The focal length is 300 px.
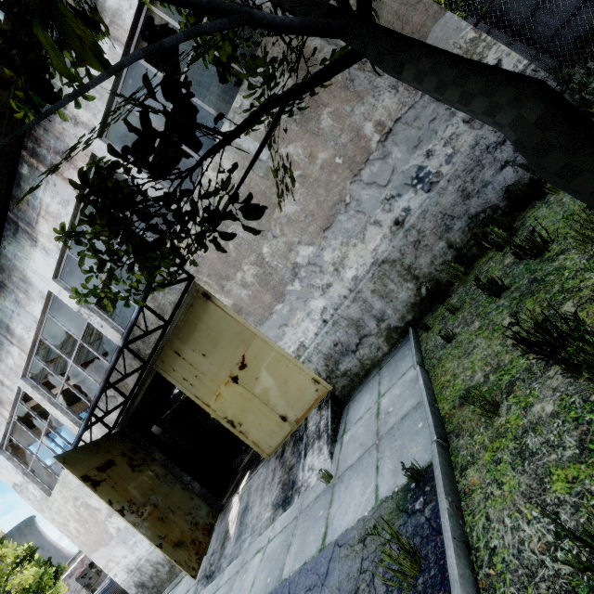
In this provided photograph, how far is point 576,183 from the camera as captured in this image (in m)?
2.02

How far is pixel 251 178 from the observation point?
5.97 metres

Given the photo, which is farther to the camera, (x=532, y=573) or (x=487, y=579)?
(x=487, y=579)

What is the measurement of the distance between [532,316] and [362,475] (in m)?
2.74

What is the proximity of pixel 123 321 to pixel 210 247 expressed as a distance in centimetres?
1312

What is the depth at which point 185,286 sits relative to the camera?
6934mm

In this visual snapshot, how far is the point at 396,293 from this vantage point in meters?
5.75

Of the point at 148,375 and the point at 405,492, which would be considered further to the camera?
the point at 148,375

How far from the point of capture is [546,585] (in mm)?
1493

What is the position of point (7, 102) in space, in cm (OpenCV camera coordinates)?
(-649, -436, 666)

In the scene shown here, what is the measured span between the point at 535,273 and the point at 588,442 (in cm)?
223

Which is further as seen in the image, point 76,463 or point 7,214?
point 7,214

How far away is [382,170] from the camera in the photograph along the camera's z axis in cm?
529

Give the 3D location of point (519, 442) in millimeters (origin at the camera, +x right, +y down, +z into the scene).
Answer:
(1611, 1053, 2152)

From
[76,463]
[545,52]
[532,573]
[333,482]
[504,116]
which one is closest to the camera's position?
[532,573]

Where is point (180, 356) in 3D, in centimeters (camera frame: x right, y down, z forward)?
(-296, 152, 755)

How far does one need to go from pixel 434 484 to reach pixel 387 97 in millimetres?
5554

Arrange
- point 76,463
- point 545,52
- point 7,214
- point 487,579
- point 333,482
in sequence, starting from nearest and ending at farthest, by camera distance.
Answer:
point 487,579
point 333,482
point 76,463
point 7,214
point 545,52

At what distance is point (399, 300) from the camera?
5766 mm

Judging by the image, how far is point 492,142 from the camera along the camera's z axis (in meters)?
4.77

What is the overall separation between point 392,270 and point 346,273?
2.83 feet

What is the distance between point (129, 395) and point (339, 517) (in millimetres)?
7016

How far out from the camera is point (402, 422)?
3.80 m
